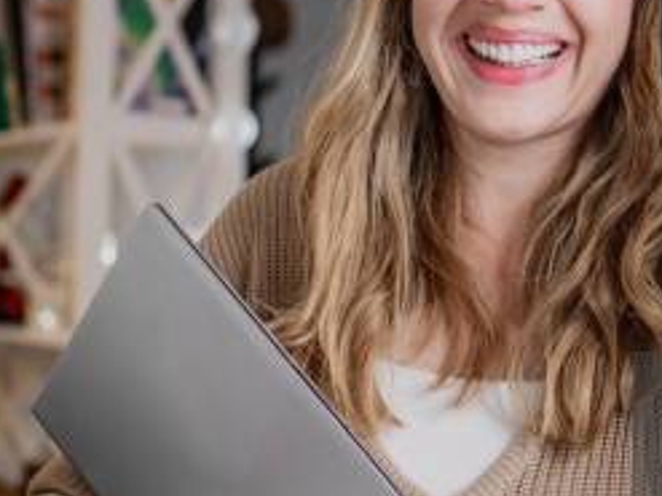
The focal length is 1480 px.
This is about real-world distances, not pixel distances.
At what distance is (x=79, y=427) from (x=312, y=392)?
0.22 meters

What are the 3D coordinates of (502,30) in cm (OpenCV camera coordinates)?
(13, -16, 107)

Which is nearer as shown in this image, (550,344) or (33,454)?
(550,344)

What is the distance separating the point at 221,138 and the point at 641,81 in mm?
2168

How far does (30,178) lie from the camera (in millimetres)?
3379

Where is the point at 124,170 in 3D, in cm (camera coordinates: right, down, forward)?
(-42, -16, 313)

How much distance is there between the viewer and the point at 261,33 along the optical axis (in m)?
4.95

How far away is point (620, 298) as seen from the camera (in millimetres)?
1098

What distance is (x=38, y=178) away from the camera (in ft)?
10.6

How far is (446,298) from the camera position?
119 centimetres

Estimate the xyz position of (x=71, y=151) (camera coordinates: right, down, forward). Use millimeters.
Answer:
(-536, -201, 3147)

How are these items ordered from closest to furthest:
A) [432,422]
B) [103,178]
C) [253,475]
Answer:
[253,475] → [432,422] → [103,178]

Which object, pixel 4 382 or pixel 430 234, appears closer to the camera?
pixel 430 234

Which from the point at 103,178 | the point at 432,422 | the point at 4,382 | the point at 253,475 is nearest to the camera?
the point at 253,475

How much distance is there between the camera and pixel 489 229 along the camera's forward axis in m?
1.21

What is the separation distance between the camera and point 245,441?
0.93 m

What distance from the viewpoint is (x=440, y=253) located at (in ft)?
3.95

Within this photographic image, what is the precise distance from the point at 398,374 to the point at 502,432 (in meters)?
0.10

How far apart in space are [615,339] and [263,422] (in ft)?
0.97

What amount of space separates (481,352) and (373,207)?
168 millimetres

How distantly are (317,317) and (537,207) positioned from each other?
0.20 metres

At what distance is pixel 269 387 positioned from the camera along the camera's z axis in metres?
0.90

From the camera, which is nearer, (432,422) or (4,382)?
(432,422)
